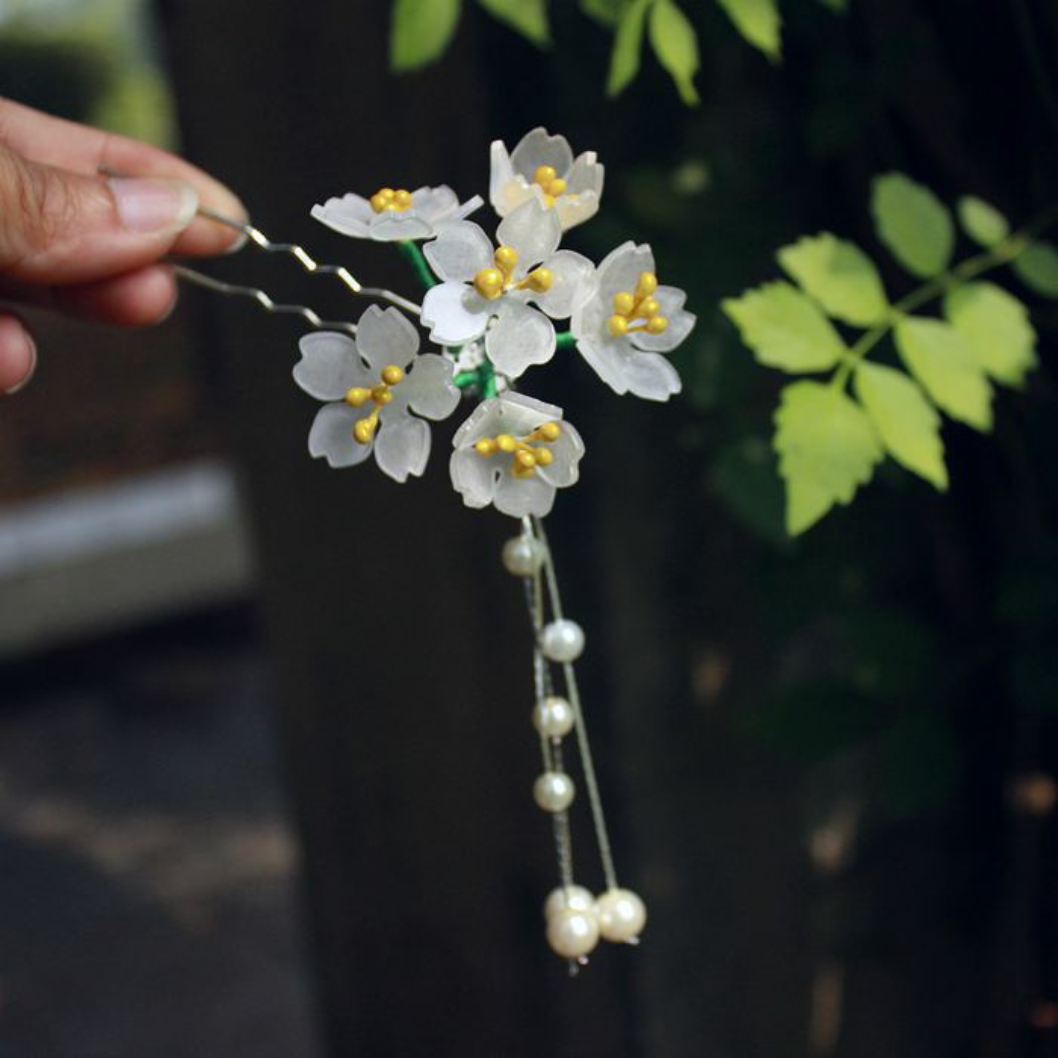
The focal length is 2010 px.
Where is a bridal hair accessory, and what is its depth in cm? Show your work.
Location: (502, 419)
Endpoints: (448, 189), (599, 939)
Apparent size = sqrt((599 - 448)^2 + (939 - 189)^2) = 765 px
Actual size: about 12.2 cm
Distance from the camera = focal length * actual size / apparent size = 2010 * 12.2 / 765 = 32.1 cm
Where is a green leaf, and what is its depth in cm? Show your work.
Location: (821, 451)
Endpoints: (813, 523), (825, 384)
Apparent size = sqrt((825 - 813)^2 + (523 - 384)^2) = 140 px
Actual size: about 2.5 cm
Distance from the camera = focal length * actual size / apparent size = 2010 * 2.5 / 140 = 35.9 cm
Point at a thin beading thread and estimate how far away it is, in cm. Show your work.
Location: (578, 717)
Endpoints: (535, 517), (611, 886)
Apparent size = sqrt((611 - 535)^2 + (886 - 517)^2) = 377 px
Actual size: about 6.3 cm
Distance from the camera = focal length * actual size / apparent size = 2010 * 6.3 / 377 = 33.6 cm
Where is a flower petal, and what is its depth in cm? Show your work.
Location: (631, 369)
Endpoints: (578, 346), (679, 390)
Apparent size = sqrt((679 - 578)^2 + (390 - 346)^2) = 110 px
Actual size: about 1.8 cm
Distance from the camera = focal length * actual size / apparent size = 2010 * 1.8 / 110 = 32.9 cm
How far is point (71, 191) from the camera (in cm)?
39.0
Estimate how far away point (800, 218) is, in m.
0.490
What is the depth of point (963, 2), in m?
0.471
